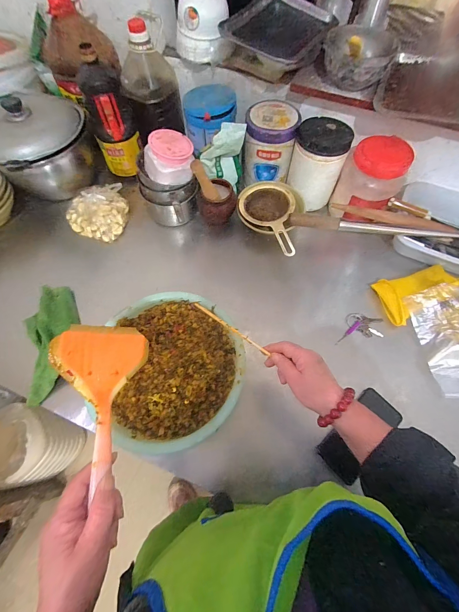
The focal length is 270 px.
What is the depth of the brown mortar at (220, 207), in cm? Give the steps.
Edge pixels: (217, 179), (217, 226)
Physical size ≈ 12.0 cm
Size in the image = 226 − 179 = 47 px
Depth = focal length × physical size / size in the image = 270 × 12.0 / 47 = 68.9 cm
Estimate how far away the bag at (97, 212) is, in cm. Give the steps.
Edge pixels: (65, 212), (129, 212)
Physical size ≈ 16.5 cm
Size in the image = 129 − 65 = 64 px
Depth = focal length × physical size / size in the image = 270 × 16.5 / 64 = 69.6 cm
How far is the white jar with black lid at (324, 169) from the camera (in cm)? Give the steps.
Edge pixels: (342, 121), (305, 210)
Physical size ≈ 24.0 cm
Size in the image = √((342 − 305)² + (210 − 121)²) = 96 px
Depth = focal length × physical size / size in the image = 270 × 24.0 / 96 = 67.5 cm
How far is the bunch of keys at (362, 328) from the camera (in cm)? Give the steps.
Edge pixels: (335, 342), (383, 336)
Physical size ≈ 10.8 cm
Size in the image = √((383 − 335)² + (342 − 336)²) = 48 px
Depth = focal length × physical size / size in the image = 270 × 10.8 / 48 = 60.8 cm
